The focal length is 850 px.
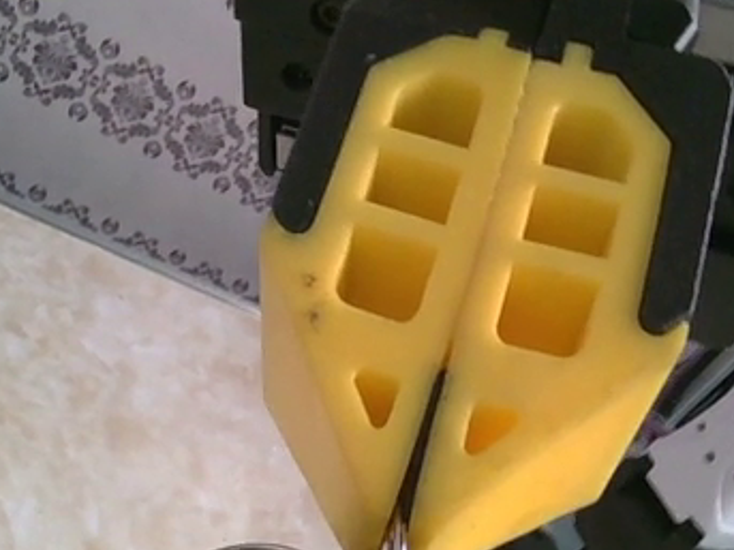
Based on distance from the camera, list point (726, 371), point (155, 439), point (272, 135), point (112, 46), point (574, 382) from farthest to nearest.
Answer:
point (726, 371) > point (112, 46) > point (155, 439) > point (272, 135) > point (574, 382)

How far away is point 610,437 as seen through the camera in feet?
0.32

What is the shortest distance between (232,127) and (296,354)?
0.58 m

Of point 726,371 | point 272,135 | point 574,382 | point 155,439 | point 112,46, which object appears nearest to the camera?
point 574,382

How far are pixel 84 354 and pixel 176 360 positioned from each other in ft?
0.21

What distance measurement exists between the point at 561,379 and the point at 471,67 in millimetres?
43

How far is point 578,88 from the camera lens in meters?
0.11

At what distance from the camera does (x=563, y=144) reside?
4.32 inches

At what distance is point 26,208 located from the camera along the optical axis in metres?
0.66

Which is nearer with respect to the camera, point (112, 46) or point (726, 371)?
point (112, 46)

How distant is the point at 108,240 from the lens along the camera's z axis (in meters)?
0.69

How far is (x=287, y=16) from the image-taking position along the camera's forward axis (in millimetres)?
141

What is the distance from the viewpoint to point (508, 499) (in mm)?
92

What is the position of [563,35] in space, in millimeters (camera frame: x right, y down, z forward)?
(26, -32, 111)

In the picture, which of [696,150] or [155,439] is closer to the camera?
[696,150]

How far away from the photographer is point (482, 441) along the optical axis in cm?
9.2

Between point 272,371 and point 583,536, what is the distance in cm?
44.1

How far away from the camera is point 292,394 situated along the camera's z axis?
0.336 ft

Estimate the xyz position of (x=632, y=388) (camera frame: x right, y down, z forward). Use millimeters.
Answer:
(29, 13, 92)

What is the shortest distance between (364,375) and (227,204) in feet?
2.01

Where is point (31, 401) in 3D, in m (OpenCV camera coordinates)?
(-0.180, 0.068, 0.455)

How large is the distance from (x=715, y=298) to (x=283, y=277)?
9.0 cm

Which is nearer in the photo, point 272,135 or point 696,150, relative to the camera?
point 696,150
